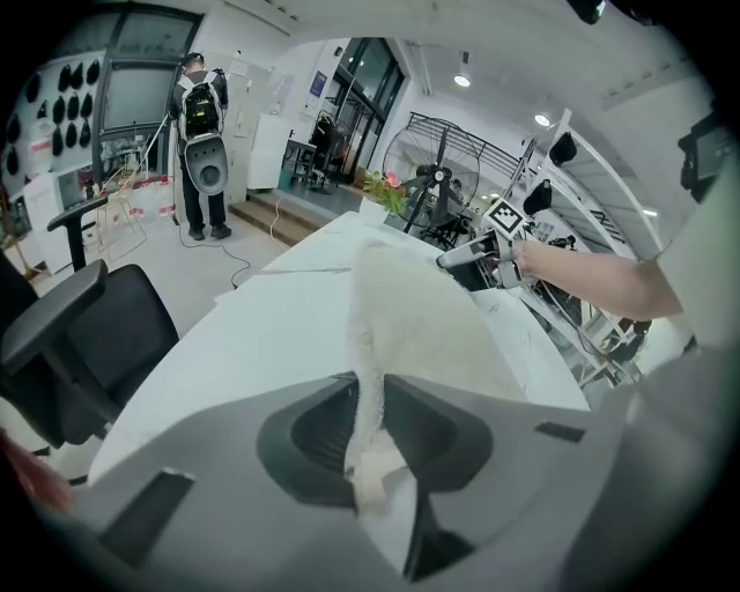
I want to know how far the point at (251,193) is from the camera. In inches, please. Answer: 79.0
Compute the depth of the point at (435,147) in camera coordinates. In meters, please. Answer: 0.995
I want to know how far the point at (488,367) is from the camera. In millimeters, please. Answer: 183
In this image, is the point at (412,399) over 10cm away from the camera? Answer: Nope.
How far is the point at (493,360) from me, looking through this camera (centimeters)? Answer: 19.5
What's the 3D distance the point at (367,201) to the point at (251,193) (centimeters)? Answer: 256.7
